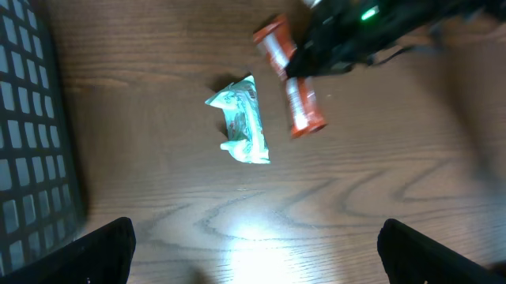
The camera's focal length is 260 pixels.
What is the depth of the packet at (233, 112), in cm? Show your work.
Real size: about 11.3 cm
Endpoints: (228, 85), (244, 162)
Size in pixels = sqrt((244 - 228)^2 + (162 - 85)^2) = 79 px
Depth = focal length * real size / size in pixels = 260 * 11.3 / 79 = 37.2 cm
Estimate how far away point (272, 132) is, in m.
0.384
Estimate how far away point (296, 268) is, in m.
0.387
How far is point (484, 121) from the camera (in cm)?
41.6
